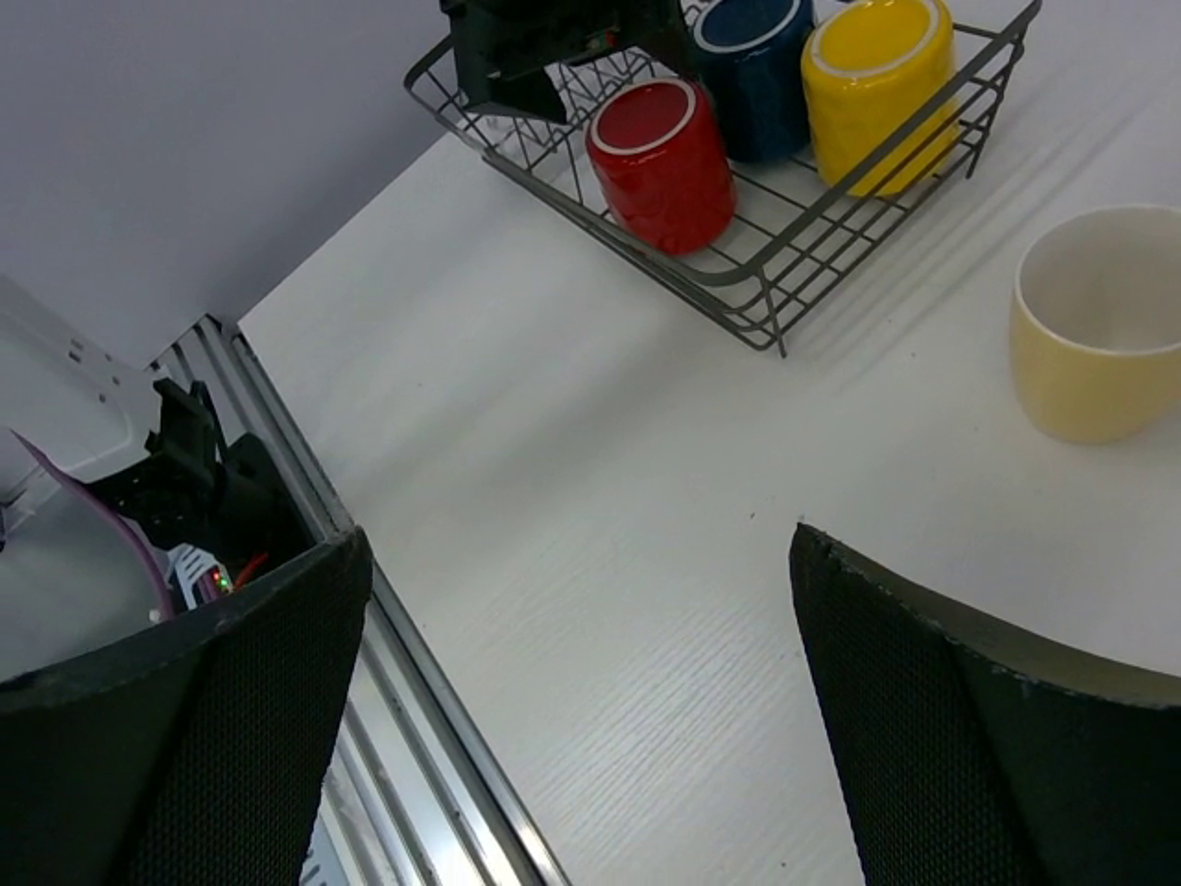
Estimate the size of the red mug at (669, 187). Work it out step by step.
True size ≈ 11.4 cm
Endpoints: (633, 84), (691, 250)
Apparent size = √((691 − 633)² + (250 − 84)²) = 176 px
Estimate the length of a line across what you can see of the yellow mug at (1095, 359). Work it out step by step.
True size ≈ 11.2 cm
Endpoints: (1095, 211), (1095, 442)
Apparent size = 442 − 211 = 231 px
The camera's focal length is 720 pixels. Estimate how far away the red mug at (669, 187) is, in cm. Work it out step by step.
Depth = focal length × true size ÷ apparent size = 720 × 11.4 ÷ 176 = 46.6 cm
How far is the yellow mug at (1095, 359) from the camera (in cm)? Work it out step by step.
Depth = focal length × true size ÷ apparent size = 720 × 11.2 ÷ 231 = 34.9 cm
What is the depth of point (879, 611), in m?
0.103
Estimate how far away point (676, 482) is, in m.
0.451
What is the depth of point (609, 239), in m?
0.563
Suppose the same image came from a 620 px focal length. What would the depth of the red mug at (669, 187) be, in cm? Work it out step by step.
Depth = focal length × true size ÷ apparent size = 620 × 11.4 ÷ 176 = 40.2 cm
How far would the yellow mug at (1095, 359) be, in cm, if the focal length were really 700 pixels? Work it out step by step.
Depth = focal length × true size ÷ apparent size = 700 × 11.2 ÷ 231 = 33.9 cm
